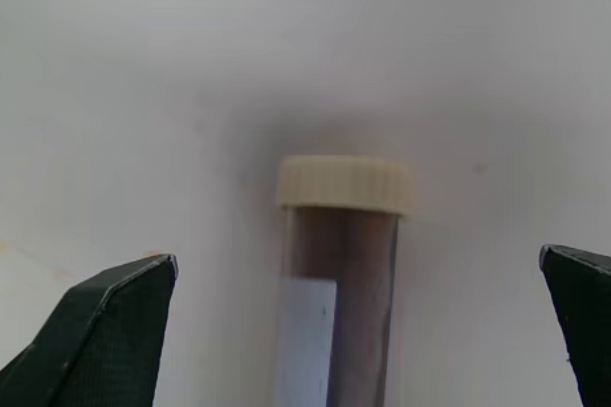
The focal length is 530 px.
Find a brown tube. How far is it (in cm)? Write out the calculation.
Pixel: (330, 353)
Edges: (279, 345), (386, 351)
Apparent size = sqrt((386 - 279)**2 + (351 - 345)**2) = 107 px
True size ~ 2.6 cm
Depth = focal length * true size / apparent size = 530 * 2.6 / 107 = 12.9 cm
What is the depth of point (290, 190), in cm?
13.2
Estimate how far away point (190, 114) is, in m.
0.158
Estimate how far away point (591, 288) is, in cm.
8.3
